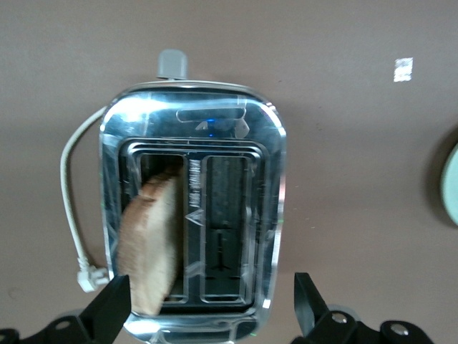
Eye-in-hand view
fingertips to the toaster near (x=192, y=208): 78 millimetres
